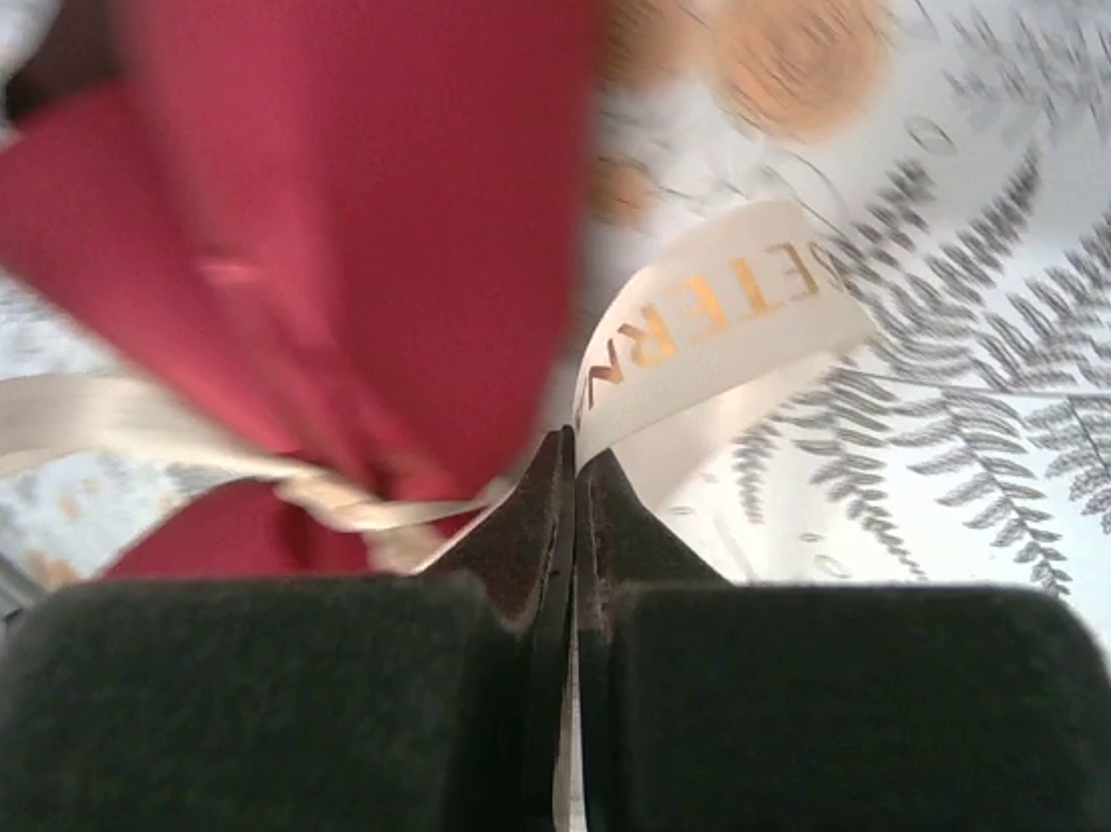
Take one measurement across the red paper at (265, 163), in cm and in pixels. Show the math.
True size ≈ 14.3 cm
Edge pixels: (11, 141), (585, 192)
Size in the image = √((585 − 11)² + (192 − 141)²) = 576 px
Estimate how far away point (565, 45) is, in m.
0.170
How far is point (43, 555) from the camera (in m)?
0.502
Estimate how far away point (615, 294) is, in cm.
21.8
